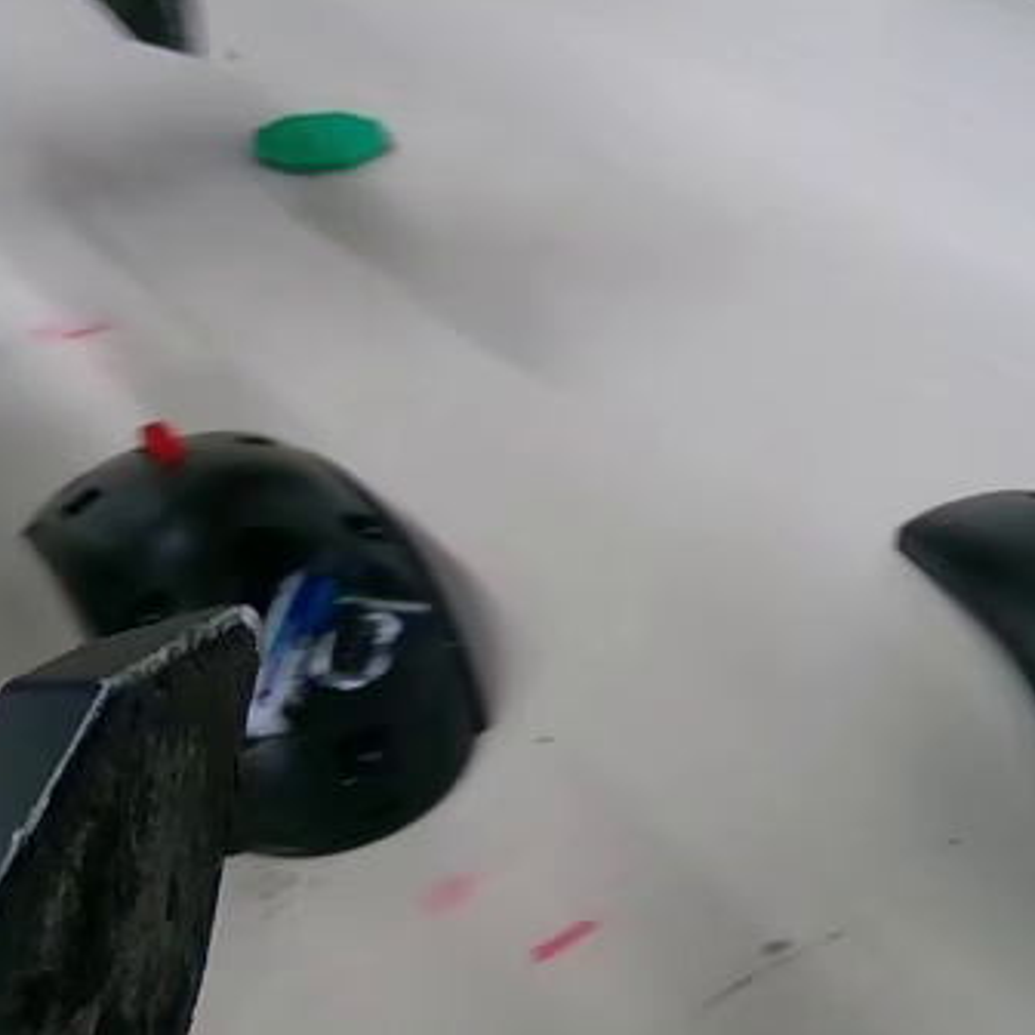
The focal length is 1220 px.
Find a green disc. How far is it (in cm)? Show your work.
Position in the image: (318, 140)
Edges: (254, 143), (392, 143)
Apparent size = 392 − 254 = 138 px
Real size ≈ 5.0 cm
Depth = focal length × real size / apparent size = 1220 × 5.0 / 138 = 44.2 cm
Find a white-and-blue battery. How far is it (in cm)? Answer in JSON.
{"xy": [291, 642], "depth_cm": 20.0}
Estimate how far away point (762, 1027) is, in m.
0.172
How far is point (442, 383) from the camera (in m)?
0.311
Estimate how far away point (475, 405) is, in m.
0.303
